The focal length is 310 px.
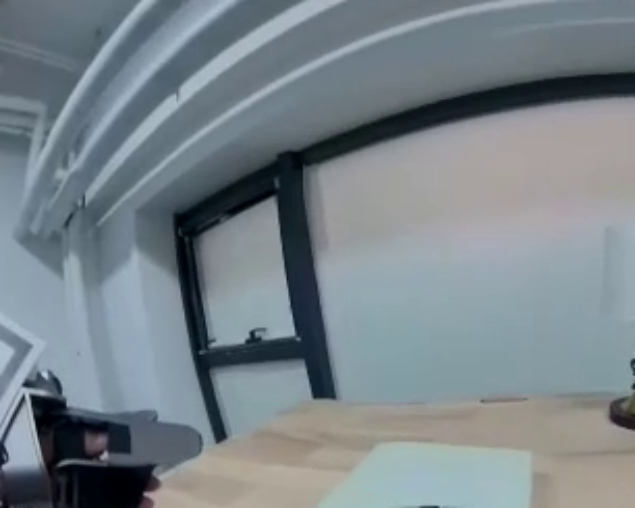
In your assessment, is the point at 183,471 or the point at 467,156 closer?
the point at 183,471

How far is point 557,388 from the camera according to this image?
0.782m

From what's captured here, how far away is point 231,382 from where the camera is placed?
180.2 cm

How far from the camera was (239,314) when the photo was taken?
70.40 inches

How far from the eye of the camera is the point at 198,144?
1.546 meters

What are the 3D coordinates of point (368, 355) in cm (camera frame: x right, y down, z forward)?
(19.6, 41.7, 127.0)

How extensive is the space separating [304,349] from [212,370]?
822 millimetres

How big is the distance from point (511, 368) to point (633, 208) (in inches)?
28.14

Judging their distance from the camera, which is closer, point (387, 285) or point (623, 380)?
point (623, 380)

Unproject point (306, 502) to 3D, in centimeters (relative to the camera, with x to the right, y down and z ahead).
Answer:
(-4.7, 36.0, 39.2)

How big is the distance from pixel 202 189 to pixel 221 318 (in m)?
0.697

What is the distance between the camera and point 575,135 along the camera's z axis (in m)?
0.862

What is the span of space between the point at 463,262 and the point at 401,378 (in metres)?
0.530

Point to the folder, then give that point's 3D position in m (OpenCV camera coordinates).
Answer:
(428, 480), at (0.115, 0.265, 0.292)

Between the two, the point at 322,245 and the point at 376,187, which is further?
the point at 322,245

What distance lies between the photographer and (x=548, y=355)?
0.821 m

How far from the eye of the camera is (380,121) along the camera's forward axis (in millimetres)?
1299

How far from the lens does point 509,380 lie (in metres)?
0.895
